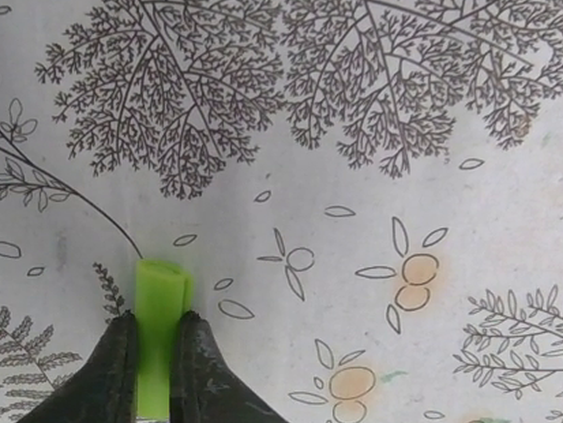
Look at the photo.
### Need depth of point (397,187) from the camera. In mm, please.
About 149 mm.

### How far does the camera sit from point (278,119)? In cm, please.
About 13.7 cm.

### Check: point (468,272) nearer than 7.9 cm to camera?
No.

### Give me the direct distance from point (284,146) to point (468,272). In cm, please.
About 6.0 cm.

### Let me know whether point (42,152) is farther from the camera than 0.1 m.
Yes.

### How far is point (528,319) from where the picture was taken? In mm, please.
About 171 mm.

